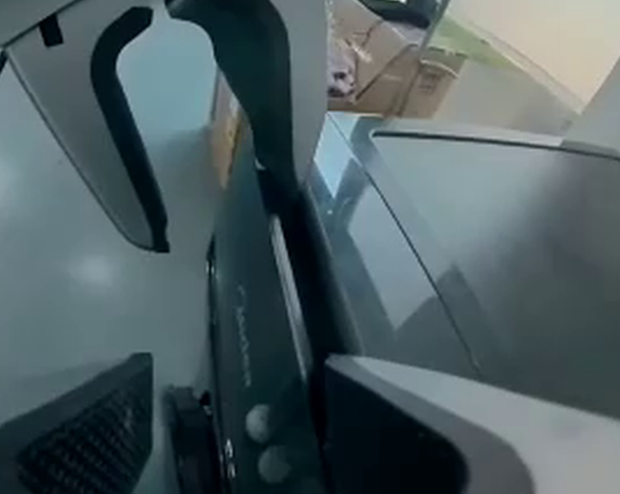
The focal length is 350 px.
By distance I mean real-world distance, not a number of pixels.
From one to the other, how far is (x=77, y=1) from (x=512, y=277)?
8.32 inches

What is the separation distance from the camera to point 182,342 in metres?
1.039

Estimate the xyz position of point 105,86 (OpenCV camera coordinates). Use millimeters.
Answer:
(-66, -52, 94)

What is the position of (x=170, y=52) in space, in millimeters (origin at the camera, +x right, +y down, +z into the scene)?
(-795, -1148, 1746)

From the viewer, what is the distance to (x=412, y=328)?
0.130 metres

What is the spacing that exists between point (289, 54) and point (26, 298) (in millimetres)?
1234

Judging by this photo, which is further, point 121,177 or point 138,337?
point 138,337

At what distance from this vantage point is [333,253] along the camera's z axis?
141mm

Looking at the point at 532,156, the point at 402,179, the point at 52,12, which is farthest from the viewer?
the point at 532,156

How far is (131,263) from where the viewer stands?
1.110 m

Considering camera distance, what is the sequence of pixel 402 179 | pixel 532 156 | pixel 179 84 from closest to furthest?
pixel 402 179, pixel 532 156, pixel 179 84

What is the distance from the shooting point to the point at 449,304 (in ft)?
0.470

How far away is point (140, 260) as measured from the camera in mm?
1126

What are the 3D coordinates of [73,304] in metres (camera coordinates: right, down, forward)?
(-0.747, 0.212, 0.971)

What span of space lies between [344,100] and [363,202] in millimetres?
1013

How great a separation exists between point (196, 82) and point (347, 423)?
1.903 metres

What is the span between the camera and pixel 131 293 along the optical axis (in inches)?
41.70

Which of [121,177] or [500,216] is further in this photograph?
[500,216]

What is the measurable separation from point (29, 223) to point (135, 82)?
950 mm

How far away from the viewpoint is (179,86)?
1.595 meters

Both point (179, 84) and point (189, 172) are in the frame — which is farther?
point (179, 84)

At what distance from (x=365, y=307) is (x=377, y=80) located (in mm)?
1065

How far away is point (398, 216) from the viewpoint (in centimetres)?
16.8
